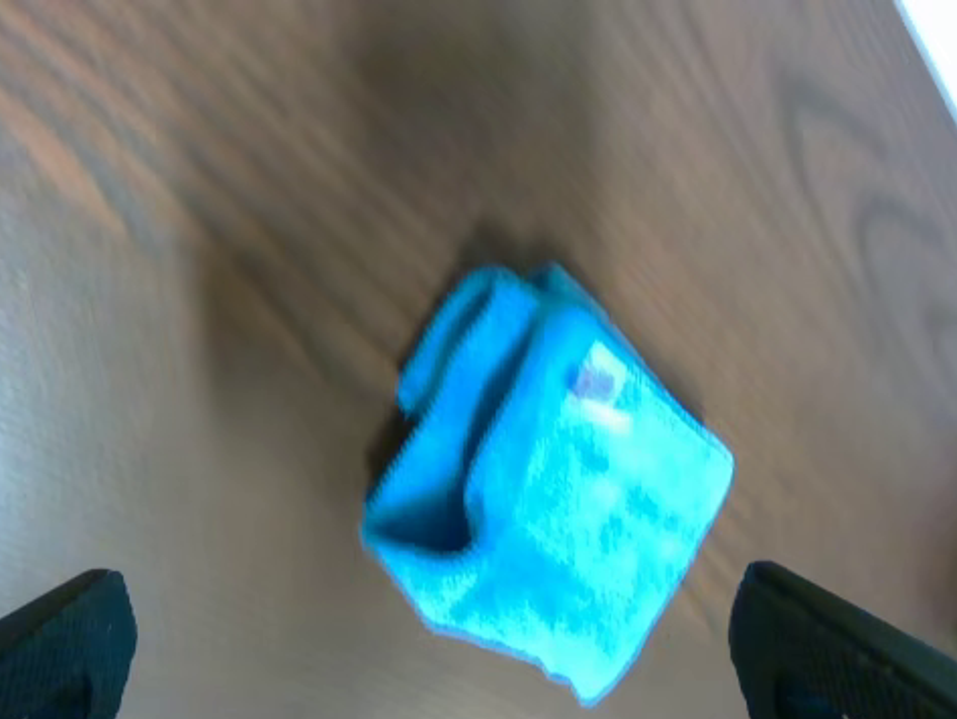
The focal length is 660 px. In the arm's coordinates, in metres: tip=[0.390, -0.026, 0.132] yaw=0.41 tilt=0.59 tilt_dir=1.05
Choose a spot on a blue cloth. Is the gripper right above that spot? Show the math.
Blue cloth: at (547, 497)
Spot straight below the gripper: (213, 420)
Offset right in the image ≈ 0.105 m
Offset up in the image ≈ -0.027 m
Image right, in the arm's axes = (cos(yaw), sin(yaw)) = (cos(0.41), sin(0.41)) = (0.917, 0.399)
Image up, in the arm's axes = (-sin(yaw), cos(yaw)) = (-0.399, 0.917)
Move = offset right × image right + offset up × image up = 0.105 × (0.917, 0.399) + (-0.027) × (-0.399, 0.917) = (0.107, 0.017) m
Goal = tip + move = (0.390, -0.026) + (0.107, 0.017) = (0.497, -0.009) m
Length of the move = √(0.107² + 0.017²) = 0.108 m
Lined up (within 0.02 m)? 0.108 ≥ 0.02, so no
